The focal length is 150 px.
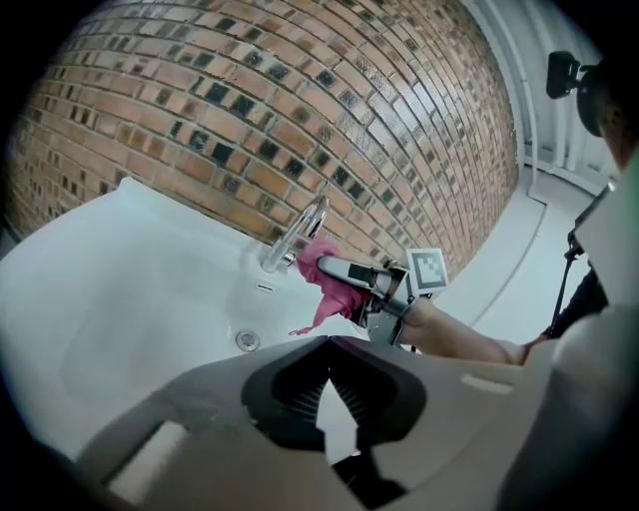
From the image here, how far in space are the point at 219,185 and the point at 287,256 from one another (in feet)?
0.88

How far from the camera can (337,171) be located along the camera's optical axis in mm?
391

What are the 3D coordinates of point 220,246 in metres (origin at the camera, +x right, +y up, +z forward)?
(-0.276, 0.035, 0.362)

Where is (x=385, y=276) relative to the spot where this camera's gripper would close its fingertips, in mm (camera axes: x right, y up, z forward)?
(82, 28, 92)

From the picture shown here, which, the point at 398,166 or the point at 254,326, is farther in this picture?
the point at 398,166

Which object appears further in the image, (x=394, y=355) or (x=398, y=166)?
(x=398, y=166)

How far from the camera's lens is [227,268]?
1.173 feet

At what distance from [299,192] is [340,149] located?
0.549ft

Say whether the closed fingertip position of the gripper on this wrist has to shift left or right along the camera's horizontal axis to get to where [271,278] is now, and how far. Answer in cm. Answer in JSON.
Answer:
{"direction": "left", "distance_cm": 15.7}

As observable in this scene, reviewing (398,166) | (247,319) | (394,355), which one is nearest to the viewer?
(394,355)

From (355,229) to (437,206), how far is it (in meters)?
0.41

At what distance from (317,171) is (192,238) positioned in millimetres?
379

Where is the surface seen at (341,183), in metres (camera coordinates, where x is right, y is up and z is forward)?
(0.058, 0.223, 0.413)

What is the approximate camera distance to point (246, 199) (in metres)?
0.37

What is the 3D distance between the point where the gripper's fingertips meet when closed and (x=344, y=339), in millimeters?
16

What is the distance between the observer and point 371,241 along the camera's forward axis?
0.56 metres

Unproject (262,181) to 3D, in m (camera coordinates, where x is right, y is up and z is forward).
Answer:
(-0.157, 0.204, 0.354)

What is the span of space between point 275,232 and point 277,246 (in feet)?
0.24

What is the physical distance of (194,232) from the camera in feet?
1.07

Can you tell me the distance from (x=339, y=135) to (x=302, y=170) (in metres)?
0.14

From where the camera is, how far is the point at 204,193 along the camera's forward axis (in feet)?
1.05

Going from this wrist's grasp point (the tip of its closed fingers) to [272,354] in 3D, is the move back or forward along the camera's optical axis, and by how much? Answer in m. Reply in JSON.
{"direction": "back", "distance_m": 0.037}

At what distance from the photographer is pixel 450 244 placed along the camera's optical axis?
0.72 meters

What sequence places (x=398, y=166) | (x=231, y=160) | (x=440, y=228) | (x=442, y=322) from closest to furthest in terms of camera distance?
(x=442, y=322)
(x=231, y=160)
(x=398, y=166)
(x=440, y=228)

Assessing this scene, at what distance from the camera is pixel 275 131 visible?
0.960ft

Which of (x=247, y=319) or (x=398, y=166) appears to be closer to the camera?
(x=247, y=319)

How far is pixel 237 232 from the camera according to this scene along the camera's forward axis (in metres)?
0.41
